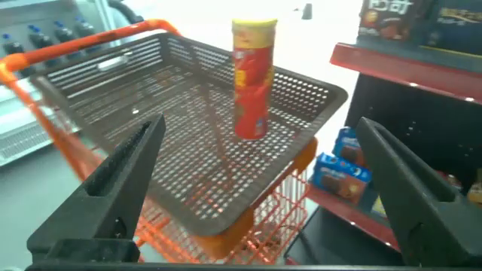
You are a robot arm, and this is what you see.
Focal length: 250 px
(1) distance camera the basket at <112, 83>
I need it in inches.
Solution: It's 23.1 inches away.
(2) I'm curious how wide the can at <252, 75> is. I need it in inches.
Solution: My estimate is 2.2 inches.
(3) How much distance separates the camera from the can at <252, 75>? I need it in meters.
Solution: It's 0.356 meters away.
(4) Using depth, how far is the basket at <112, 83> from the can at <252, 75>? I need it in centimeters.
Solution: Somewhere around 39.6 centimeters.
